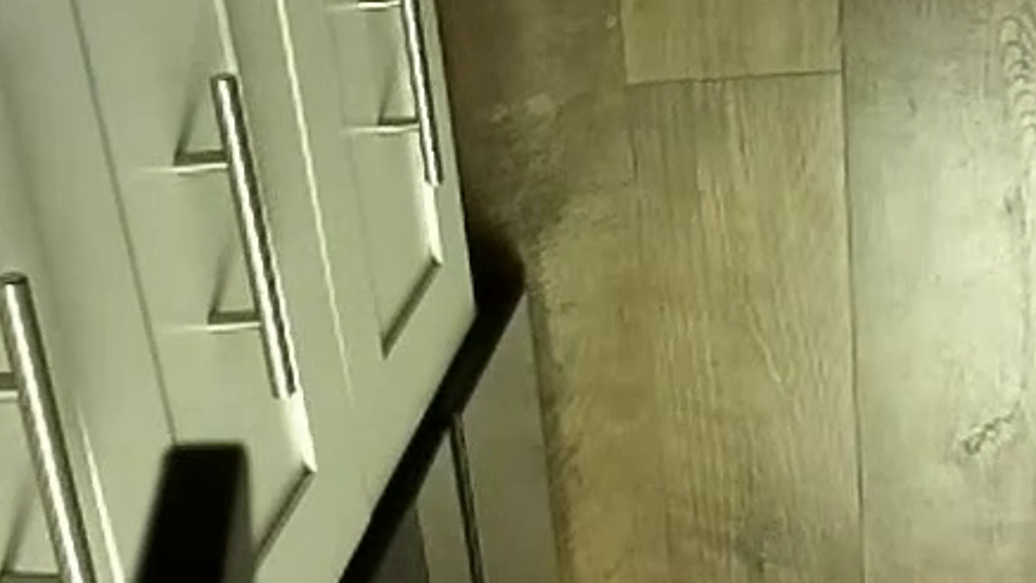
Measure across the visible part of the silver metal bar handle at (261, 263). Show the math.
Real span: about 15.2 cm
Edges: (223, 75), (289, 395)
Apparent span = sqrt((289 - 223)^2 + (395 - 75)^2) = 327 px
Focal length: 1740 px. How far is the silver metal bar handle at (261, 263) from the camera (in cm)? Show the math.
Distance from the camera = focal length * real span / apparent span = 1740 * 15.2 / 327 = 80.9 cm
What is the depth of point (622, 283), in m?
1.36
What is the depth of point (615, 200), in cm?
133.2
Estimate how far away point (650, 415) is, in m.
1.41
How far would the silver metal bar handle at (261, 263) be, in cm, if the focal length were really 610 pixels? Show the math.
Distance from the camera = focal length * real span / apparent span = 610 * 15.2 / 327 = 28.4 cm
